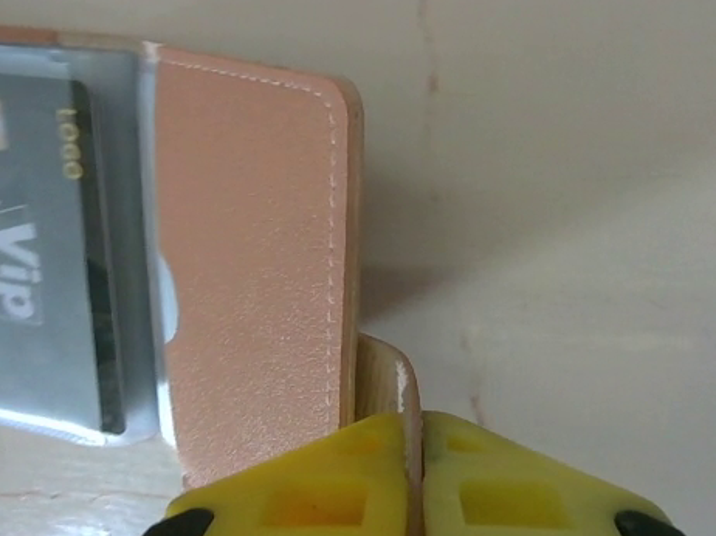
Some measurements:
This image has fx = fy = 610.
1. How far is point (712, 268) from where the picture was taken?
11.2 cm or so.
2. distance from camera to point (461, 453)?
Depth: 7.9 cm.
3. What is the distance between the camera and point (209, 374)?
Somewhere near 13.1 cm.
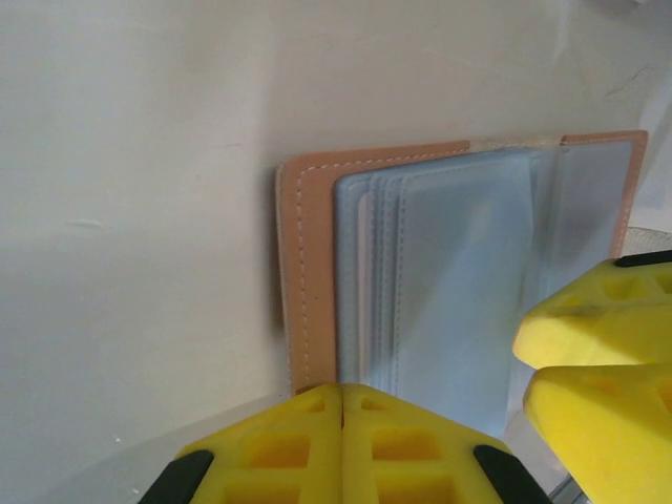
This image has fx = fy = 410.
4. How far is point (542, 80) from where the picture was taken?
12.6 cm or so.
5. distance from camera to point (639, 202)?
Depth: 20.3 cm.
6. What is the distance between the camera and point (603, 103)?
Somewhere near 15.4 cm.
